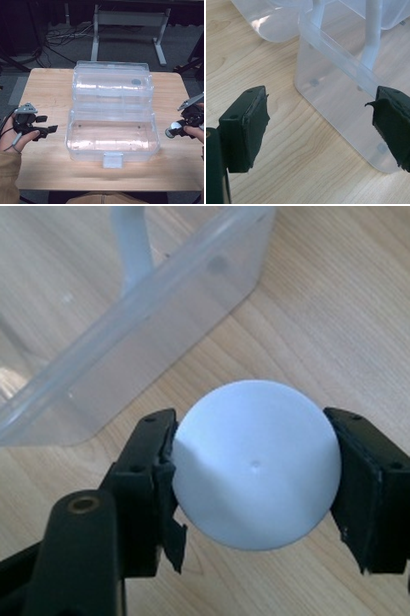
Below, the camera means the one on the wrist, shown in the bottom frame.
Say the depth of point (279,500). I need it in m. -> Approximately 0.082 m.
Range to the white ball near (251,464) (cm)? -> About 8.3 cm from the camera.
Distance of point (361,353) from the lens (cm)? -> Roughly 21.8 cm.
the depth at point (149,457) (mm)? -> Depth: 78 mm.
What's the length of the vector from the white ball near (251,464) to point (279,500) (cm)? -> Looks like 1.0 cm.
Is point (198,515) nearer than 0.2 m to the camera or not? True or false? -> true
